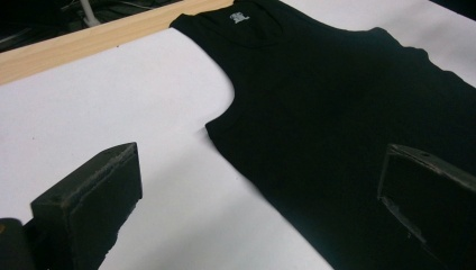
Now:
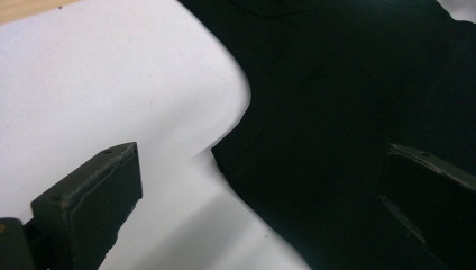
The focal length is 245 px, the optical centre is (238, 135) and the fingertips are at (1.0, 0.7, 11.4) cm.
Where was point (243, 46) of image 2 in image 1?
[232, 67]
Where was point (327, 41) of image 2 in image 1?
[294, 62]
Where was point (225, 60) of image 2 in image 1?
[220, 76]
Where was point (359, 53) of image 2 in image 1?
[319, 70]
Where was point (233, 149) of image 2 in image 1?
[219, 127]
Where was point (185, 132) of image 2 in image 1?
[190, 117]
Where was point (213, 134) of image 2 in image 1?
[207, 118]
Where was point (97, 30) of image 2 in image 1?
[138, 59]
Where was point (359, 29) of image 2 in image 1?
[322, 54]
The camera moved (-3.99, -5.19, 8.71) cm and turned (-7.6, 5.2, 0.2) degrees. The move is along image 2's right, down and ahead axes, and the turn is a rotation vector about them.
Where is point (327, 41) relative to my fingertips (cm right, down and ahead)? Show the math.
Match in image 1: (294, 62)
Lens distortion: small
Without the rotation = (294, 62) rotated by (7.6, -5.2, -0.2) degrees = (273, 26)
Disparity in x = 273 − 327 = -54 px
Pixels from centre = 273 − 238 = 35 px
Depth = (focal length × move right − pixels from centre × move ahead) / disparity = (245 × (-3.99) − 35 × 8.71) / (-54) = (-977.55 − 304.85) / (-54) = -1282.4 / (-54) = 23.7 cm
Right of the camera = (x − centre x) × depth / focal length = (327 − 238) × 23.7 / 245 = 8.6 cm
Down from the camera = (y − centre y) × depth / focal length = (41 − 135) × 23.7 / 245 = -9.1 cm
From the fingertips = (right, down, depth) − fingertips = (8.6, -9.1, 23.7) − (1.0, 0.7, 11.4) = (7.6, -9.8, 12.3) cm
Would closing now pinch that exact spot? no
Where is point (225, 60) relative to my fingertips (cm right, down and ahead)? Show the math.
Match in image 1: (220, 76)
Lens distortion: small
Without the rotation = (220, 76) rotated by (7.6, -5.2, -0.2) degrees = (196, 39)
Disparity in x = 196 − 225 = -29 px
Pixels from centre = 196 − 238 = -42 px
Depth = (focal length × move right − pixels from centre × move ahead) / disparity = (245 × (-3.99) − (-42) × 8.71) / (-29) = (-977.55 − (-365.82)) / (-29) = -611.73 / (-29) = 21.1 cm
Right of the camera = (x − centre x) × depth / focal length = (225 − 238) × 21.1 / 245 = -1.1 cm
Down from the camera = (y − centre y) × depth / focal length = (60 − 135) × 21.1 / 245 = -6.5 cm
From the fingertips = (right, down, depth) − fingertips = (-1.1, -6.5, 21.1) − (1.0, 0.7, 11.4) = (-2.1, -7.2, 9.7) cm
Would closing now pinch that exact spot? no
